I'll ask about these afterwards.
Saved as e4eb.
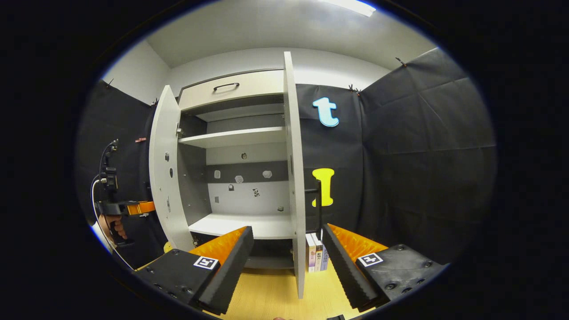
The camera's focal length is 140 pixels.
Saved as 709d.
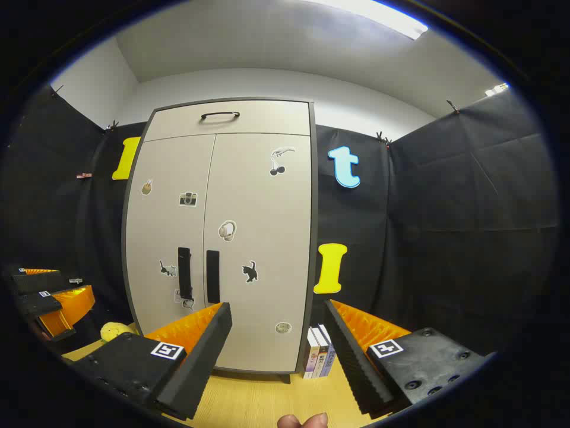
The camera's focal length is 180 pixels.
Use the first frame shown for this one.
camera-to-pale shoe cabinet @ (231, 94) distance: 36 centimeters.
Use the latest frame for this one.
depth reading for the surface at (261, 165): 42 centimeters.
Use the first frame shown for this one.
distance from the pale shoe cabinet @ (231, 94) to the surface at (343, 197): 81 centimeters.
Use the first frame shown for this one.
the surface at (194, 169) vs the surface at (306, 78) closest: The surface at (194, 169).
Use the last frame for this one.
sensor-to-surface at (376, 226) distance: 86 centimeters.
